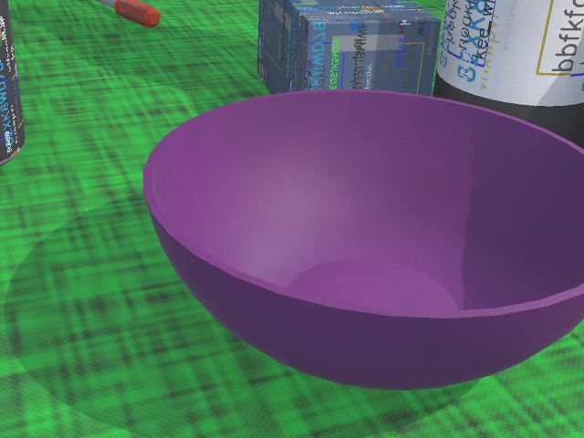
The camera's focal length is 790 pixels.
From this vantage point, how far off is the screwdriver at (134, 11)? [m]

0.617

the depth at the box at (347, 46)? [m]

0.416

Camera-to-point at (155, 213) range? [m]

0.240

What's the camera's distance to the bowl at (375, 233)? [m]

0.339

